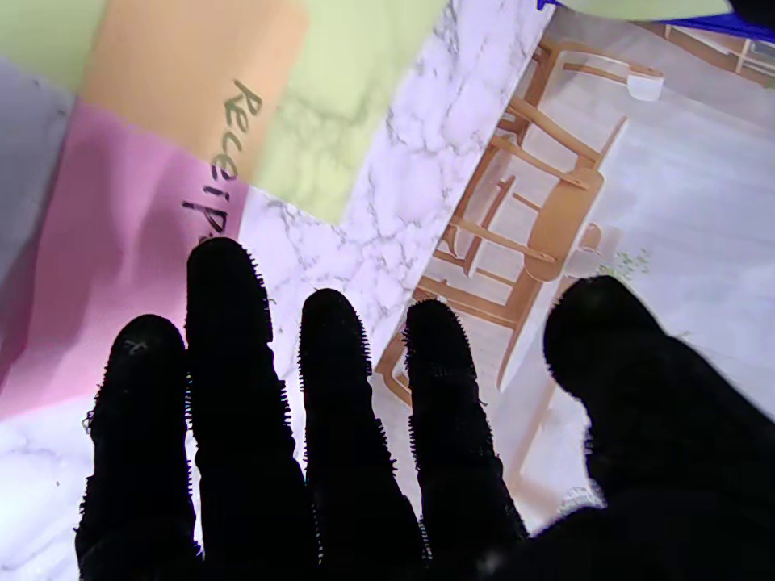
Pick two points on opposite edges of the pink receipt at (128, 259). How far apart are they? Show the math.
Real size ≈ 9.5 cm
Edge pixels: (88, 393), (165, 141)
Apparent size = sqrt((165 - 88)^2 + (393 - 141)^2) = 264 px
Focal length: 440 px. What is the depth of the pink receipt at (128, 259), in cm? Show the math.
Distance from the camera = focal length * real size / apparent size = 440 * 9.5 / 264 = 15.8 cm
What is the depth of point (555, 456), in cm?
50.8
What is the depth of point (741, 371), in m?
0.485
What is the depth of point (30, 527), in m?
0.162
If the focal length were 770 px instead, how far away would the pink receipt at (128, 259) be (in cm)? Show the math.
Distance from the camera = focal length * real size / apparent size = 770 * 9.5 / 264 = 27.7 cm
